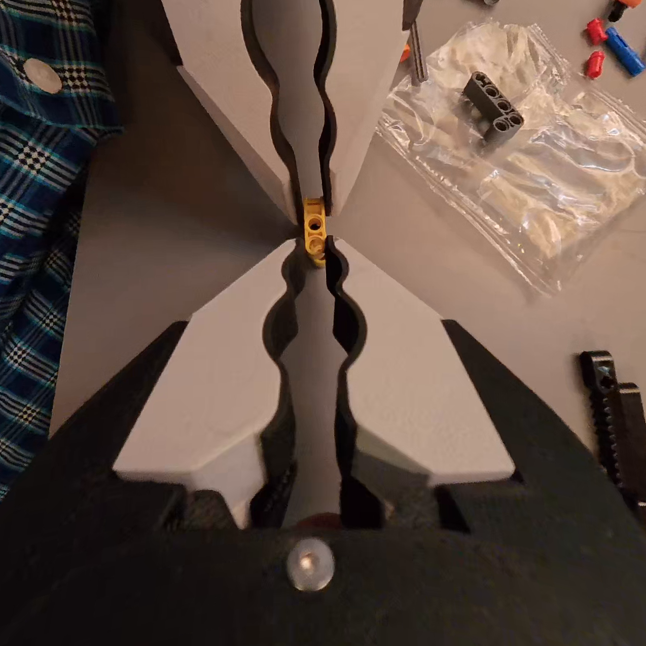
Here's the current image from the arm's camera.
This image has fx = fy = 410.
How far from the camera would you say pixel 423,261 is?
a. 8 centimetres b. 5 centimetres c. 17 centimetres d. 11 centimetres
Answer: c
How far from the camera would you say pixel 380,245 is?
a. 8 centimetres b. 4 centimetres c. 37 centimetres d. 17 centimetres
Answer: d
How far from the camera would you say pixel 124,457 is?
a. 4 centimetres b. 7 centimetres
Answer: b
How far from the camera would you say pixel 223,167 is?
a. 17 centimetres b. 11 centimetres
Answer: a
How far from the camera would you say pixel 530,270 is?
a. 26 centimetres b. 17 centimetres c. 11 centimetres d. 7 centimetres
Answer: b
